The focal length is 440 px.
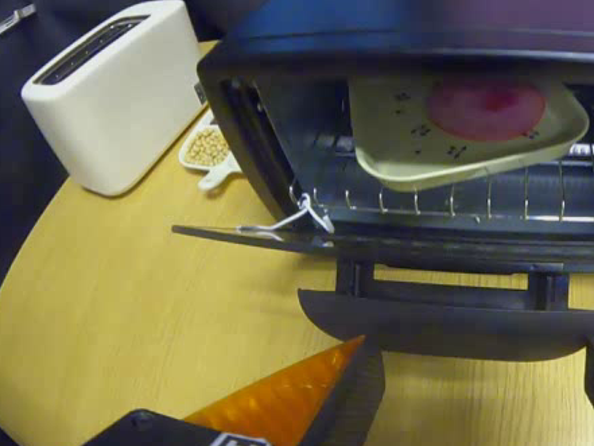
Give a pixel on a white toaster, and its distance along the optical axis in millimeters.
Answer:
(116, 89), 400 millimeters

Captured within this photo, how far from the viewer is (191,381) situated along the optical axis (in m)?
0.305

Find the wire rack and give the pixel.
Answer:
[478,198]

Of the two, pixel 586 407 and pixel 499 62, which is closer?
pixel 499 62

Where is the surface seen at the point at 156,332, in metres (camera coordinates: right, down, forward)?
(-0.122, 0.101, 0.342)

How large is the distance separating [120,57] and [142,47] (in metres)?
0.035

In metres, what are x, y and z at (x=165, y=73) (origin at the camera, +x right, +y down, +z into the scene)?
(-0.161, -0.176, 0.456)

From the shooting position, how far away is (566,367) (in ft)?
0.731

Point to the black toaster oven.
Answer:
(519, 28)

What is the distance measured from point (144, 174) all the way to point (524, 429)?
0.442 meters

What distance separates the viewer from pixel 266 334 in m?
0.309

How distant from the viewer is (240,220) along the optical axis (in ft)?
1.274

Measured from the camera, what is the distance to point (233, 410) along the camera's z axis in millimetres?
113

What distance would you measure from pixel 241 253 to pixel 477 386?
21.1 cm

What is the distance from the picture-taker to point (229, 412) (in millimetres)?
111

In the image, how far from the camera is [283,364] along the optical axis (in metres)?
0.290

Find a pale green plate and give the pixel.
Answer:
(465,138)

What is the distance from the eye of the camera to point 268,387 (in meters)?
0.126

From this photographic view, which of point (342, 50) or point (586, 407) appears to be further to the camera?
point (586, 407)

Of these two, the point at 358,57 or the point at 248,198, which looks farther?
the point at 248,198
